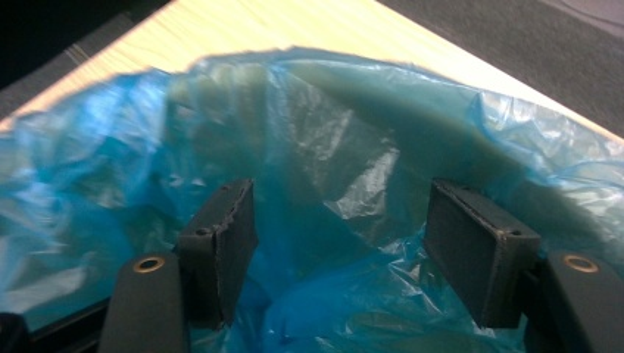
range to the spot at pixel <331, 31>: 37.5 cm
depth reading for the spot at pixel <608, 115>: 102.7 cm
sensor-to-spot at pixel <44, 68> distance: 114.3 cm
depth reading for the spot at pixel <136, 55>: 38.2 cm
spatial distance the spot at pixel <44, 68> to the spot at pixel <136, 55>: 109.5 cm
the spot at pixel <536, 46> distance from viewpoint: 114.9 cm
